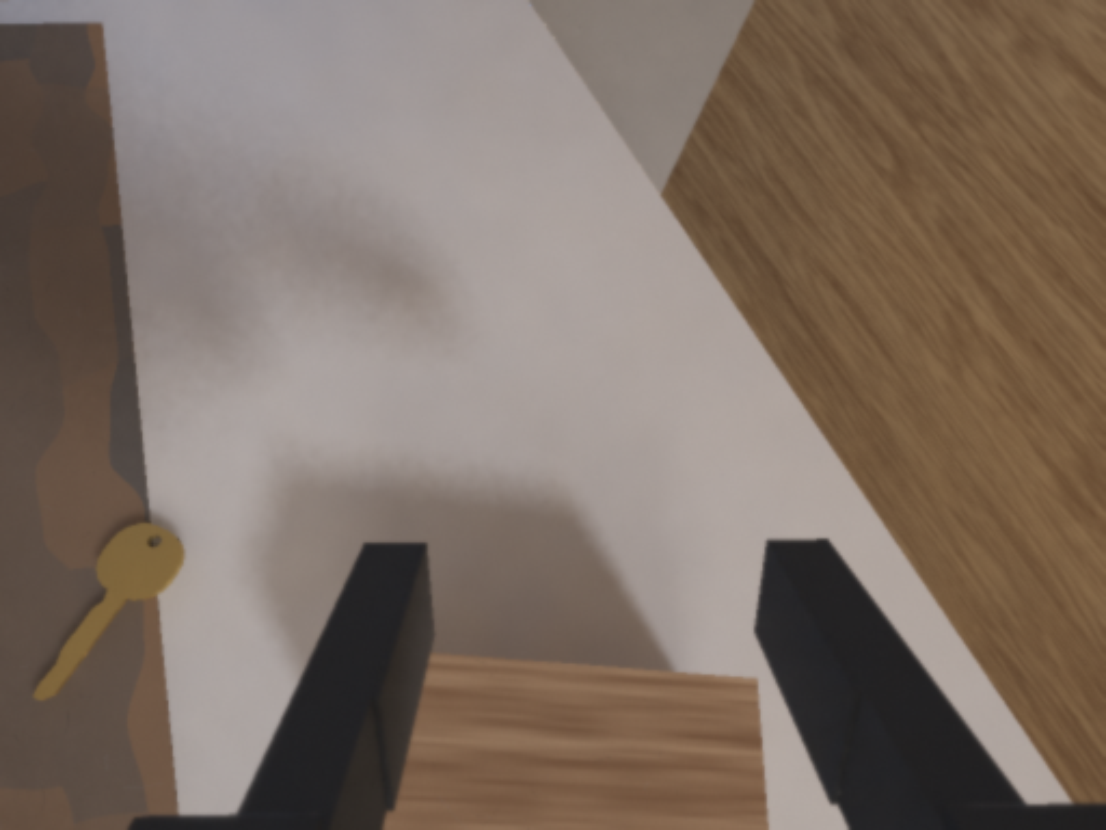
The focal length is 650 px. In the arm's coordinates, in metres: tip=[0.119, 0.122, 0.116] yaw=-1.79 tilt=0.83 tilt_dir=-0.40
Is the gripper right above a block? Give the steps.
Block: at (582, 748)
Going straight down, the gripper lands at: (523, 638)
Error right in the image ~ 0.006 m
Error up in the image ~ -0.031 m
Image right, in the arm's axes = (cos(yaw), sin(yaw)) = (cos(-1.79), sin(-1.79)) = (-0.217, -0.976)
Image up, in the arm's axes = (-sin(yaw), cos(yaw)) = (0.976, -0.217)
Move = error right * image right + error up * image up = 0.006 * (-0.217, -0.976) + (-0.031) * (0.976, -0.217) = (-0.032, 0.001) m
New position = tip + move = (0.119, 0.122) + (-0.032, 0.001) = (0.087, 0.123) m
Length of the move = sqrt((-0.032)**2 + 0.001**2) = 0.032 m
Lined up (within 0.02 m)? 0.032 >= 0.02, so no
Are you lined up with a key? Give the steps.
Key: at (122, 580)
Going straight down, the gripper lands at: (523, 638)
Error right in the image ~ -0.124 m
Error up in the image ~ 0.014 m
Image right, in the arm's axes = (cos(yaw), sin(yaw)) = (cos(-1.79), sin(-1.79)) = (-0.217, -0.976)
Image up, in the arm's axes = (-sin(yaw), cos(yaw)) = (0.976, -0.217)
Move = error right * image right + error up * image up = -0.124 * (-0.217, -0.976) + 0.014 * (0.976, -0.217) = (0.041, 0.118) m
New position = tip + move = (0.119, 0.122) + (0.041, 0.118) = (0.160, 0.240) m
Length of the move = sqrt(0.041**2 + 0.118**2) = 0.125 m
Lined up (within 0.02 m)? 0.125 >= 0.02, so no
